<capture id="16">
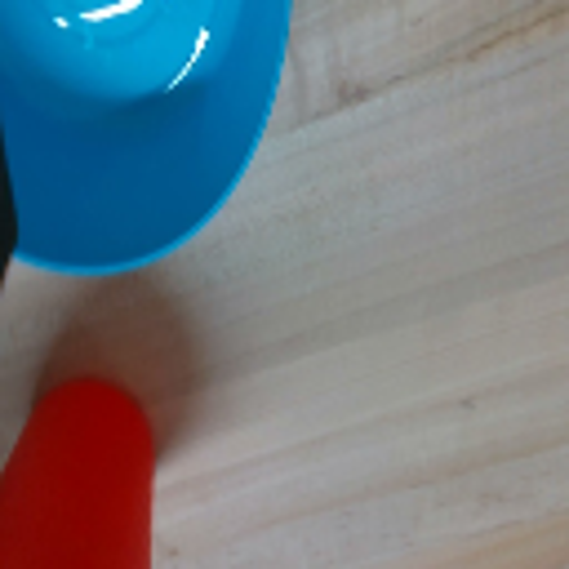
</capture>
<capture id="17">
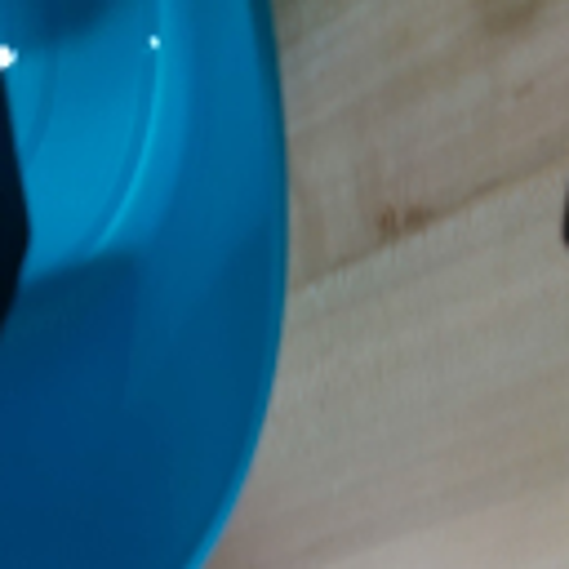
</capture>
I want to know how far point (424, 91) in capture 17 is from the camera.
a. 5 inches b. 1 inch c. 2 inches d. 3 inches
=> d
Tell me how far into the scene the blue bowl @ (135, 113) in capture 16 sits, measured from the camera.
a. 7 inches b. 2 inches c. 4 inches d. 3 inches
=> a
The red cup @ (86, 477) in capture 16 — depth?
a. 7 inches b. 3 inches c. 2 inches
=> a
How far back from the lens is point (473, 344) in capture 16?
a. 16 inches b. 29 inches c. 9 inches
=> c
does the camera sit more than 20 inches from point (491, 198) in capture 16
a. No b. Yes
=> a
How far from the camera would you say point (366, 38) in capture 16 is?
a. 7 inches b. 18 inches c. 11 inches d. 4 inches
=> a
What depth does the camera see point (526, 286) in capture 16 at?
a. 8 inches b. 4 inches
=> a
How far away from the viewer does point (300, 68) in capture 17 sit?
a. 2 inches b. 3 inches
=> b
